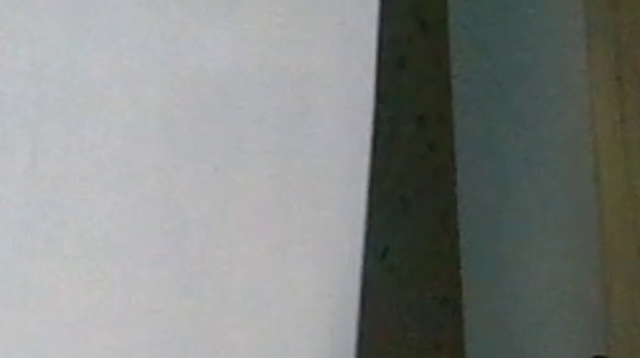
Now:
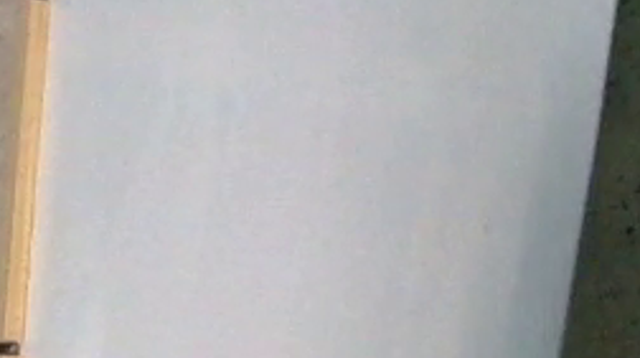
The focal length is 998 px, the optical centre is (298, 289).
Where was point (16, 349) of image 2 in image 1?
out of view
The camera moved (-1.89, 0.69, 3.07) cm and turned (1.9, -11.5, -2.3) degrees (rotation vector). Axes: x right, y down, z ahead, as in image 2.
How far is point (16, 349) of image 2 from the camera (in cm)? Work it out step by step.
In image 1: out of view, so can't triangulate
Estimated depth ≈ 35.2 cm
